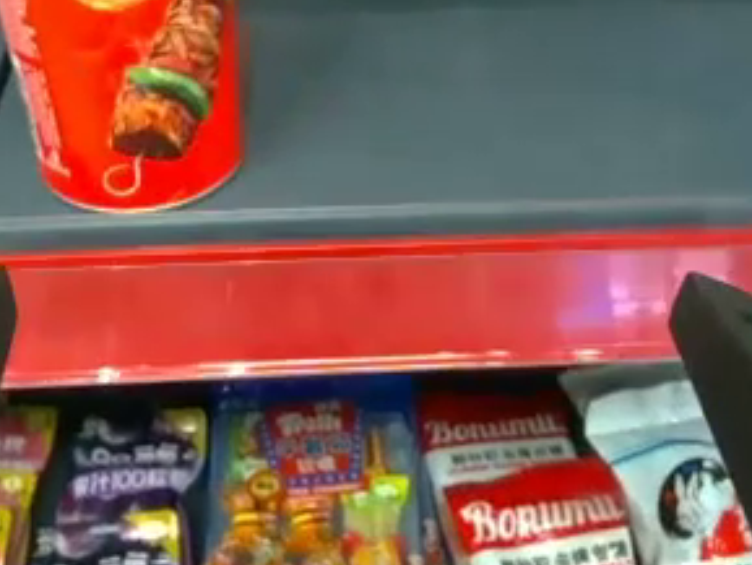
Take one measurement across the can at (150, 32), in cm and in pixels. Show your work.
Actual size ≈ 6.1 cm
Edge pixels: (6, 32), (235, 32)
Apparent size = 235 - 6 = 229 px
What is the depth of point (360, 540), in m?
0.598
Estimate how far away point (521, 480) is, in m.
0.619
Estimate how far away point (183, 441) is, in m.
0.671
